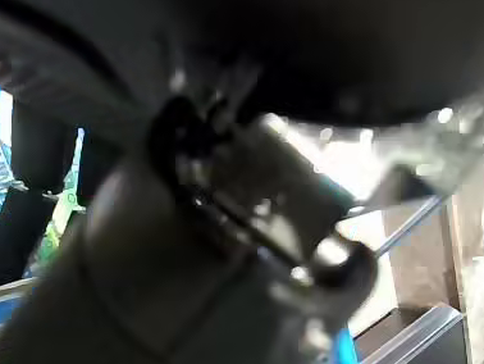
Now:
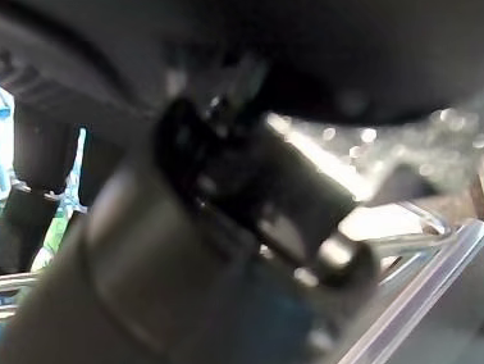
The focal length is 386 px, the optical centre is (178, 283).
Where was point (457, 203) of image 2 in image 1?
[432, 285]
